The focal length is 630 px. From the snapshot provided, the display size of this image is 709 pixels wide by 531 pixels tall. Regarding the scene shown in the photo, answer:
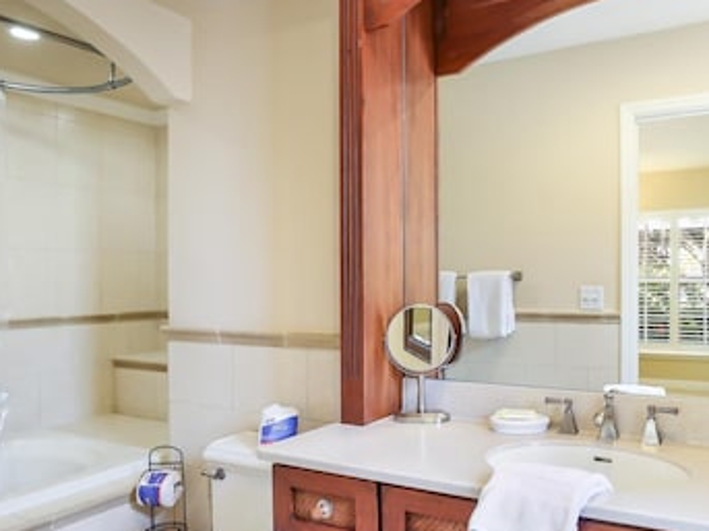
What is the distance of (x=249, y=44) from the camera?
7.41 feet

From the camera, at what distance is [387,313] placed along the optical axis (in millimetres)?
1883

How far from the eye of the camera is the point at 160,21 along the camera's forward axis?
2349 mm

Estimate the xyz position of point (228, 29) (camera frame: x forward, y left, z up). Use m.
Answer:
(2.32, 0.44, 0.85)

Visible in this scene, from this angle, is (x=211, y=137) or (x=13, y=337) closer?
(x=211, y=137)

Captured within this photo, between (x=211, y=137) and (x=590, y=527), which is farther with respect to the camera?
(x=211, y=137)

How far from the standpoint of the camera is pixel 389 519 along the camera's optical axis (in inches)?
53.7

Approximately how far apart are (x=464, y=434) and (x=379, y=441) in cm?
23

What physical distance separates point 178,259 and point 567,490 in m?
1.77

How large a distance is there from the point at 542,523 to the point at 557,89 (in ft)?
3.94

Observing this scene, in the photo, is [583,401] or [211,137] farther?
[211,137]

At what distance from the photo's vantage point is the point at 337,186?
6.61 ft

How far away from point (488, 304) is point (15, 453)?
7.99ft

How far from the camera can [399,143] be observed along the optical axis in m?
1.92

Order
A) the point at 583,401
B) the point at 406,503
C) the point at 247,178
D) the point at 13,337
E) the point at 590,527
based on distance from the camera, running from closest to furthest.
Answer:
the point at 590,527, the point at 406,503, the point at 583,401, the point at 247,178, the point at 13,337

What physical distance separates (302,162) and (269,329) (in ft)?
1.94

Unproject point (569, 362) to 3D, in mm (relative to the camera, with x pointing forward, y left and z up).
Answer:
(1695, -605, -272)

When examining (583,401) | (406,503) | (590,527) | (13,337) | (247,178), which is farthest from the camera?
(13,337)

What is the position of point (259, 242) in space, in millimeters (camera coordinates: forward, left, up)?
(2232, 321, 80)

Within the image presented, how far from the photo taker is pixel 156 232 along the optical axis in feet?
13.1

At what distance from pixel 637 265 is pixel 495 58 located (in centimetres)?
75

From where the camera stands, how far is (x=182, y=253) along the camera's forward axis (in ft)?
8.03

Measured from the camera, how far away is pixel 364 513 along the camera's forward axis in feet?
4.58
